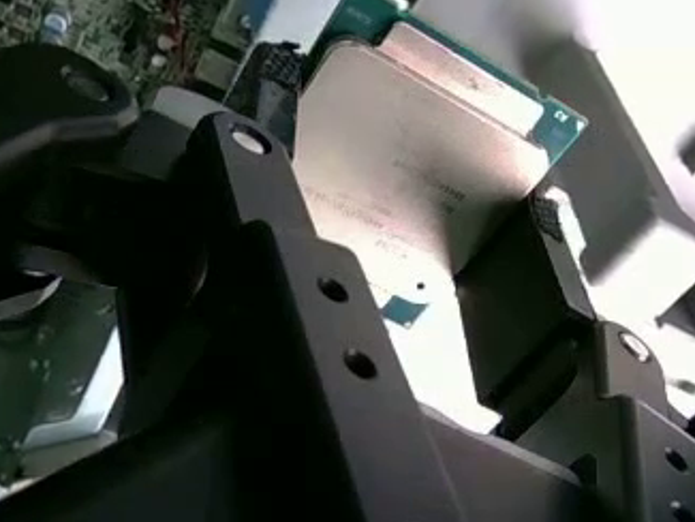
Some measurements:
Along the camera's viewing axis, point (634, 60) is 14 in out.
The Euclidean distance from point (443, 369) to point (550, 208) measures 12 in.
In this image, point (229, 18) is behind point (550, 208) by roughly 6 in.
